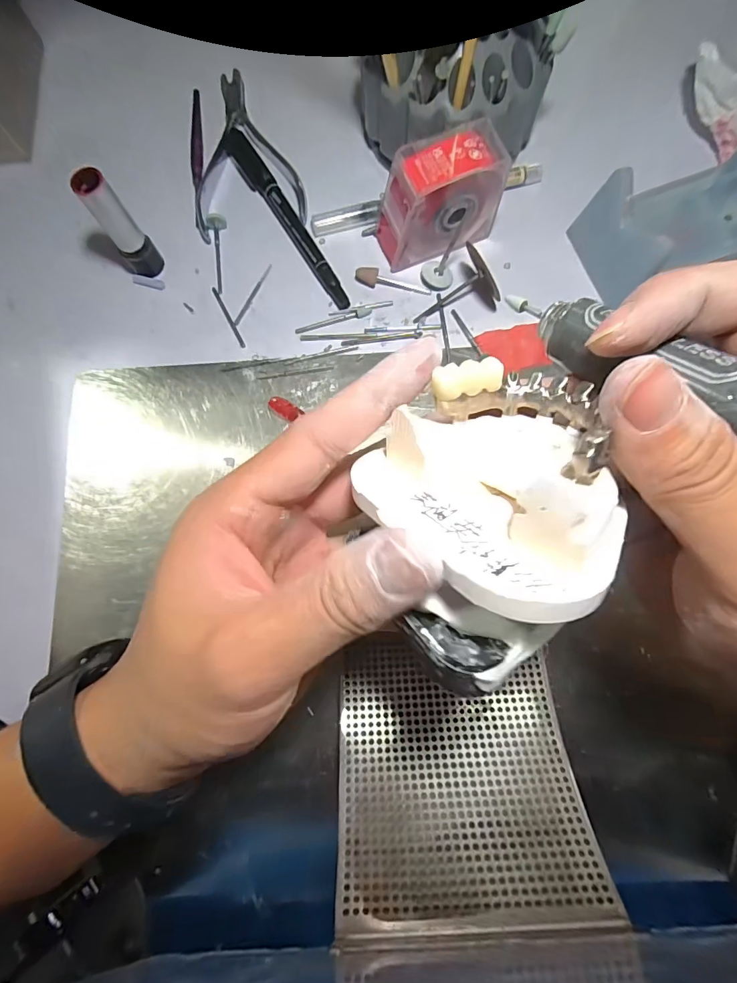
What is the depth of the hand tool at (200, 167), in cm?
27.6
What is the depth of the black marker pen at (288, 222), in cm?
26.5
